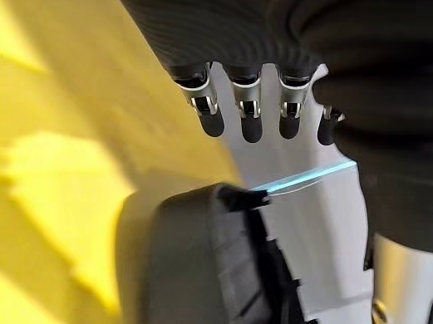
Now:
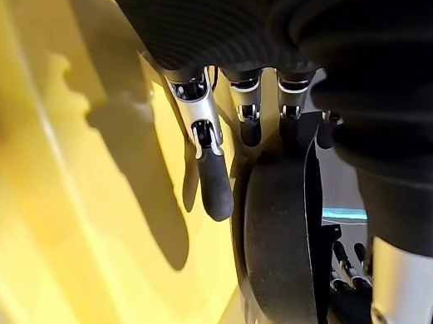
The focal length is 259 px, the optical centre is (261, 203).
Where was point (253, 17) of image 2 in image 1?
on the gripper
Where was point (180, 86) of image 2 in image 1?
on the gripper
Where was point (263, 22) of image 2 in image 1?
on the gripper
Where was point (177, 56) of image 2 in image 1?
on the gripper
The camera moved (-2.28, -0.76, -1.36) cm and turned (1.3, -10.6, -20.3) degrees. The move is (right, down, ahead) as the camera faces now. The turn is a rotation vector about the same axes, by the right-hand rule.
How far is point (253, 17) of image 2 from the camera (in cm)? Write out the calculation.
Same point in image 1: it moves with the camera, so can't triangulate
Depth ≈ 6.2 cm
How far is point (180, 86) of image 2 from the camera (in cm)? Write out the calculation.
Same point in image 1: it moves with the camera, so can't triangulate
Depth ≈ 10.1 cm
